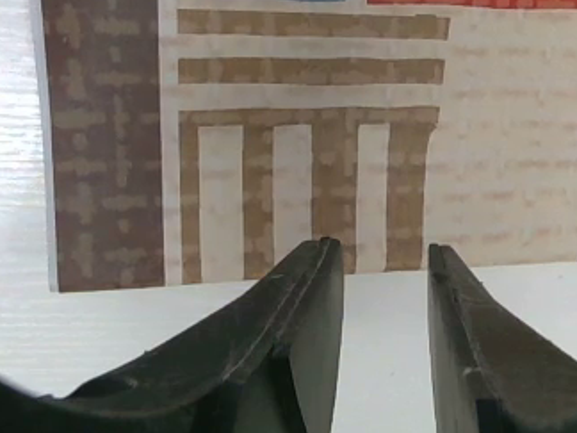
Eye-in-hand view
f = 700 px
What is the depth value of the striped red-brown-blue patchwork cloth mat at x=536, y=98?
about 0.214 meters

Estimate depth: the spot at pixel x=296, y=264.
about 0.129 meters

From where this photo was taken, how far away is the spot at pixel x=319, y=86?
about 0.204 meters

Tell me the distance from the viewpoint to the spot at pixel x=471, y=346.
about 0.088 meters

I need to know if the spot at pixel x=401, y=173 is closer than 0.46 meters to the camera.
yes

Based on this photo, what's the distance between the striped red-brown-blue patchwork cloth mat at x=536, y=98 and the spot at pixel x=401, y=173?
about 0.050 meters

